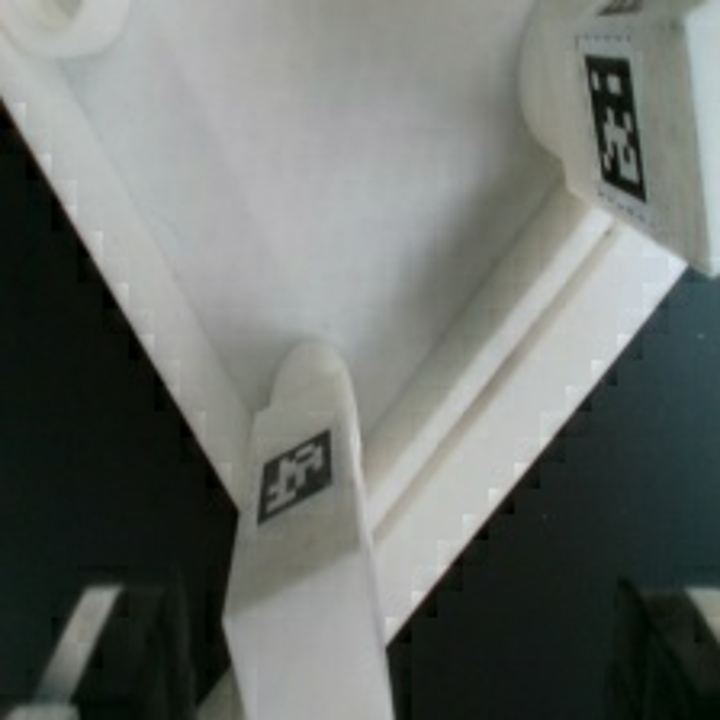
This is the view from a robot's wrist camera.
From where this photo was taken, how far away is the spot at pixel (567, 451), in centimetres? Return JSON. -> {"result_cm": 21.0}
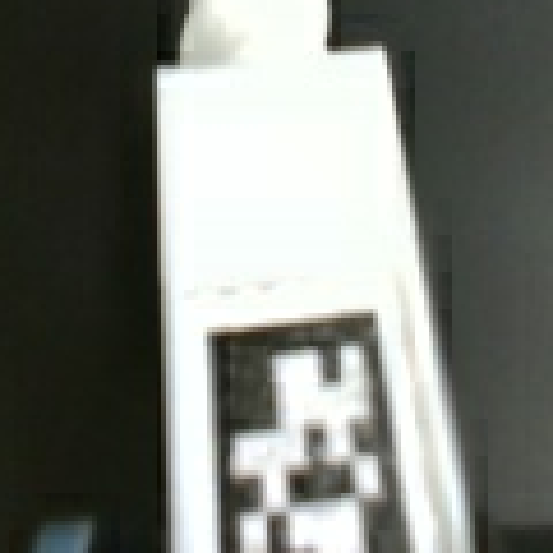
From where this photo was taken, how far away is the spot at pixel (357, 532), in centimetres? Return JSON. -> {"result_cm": 7.4}
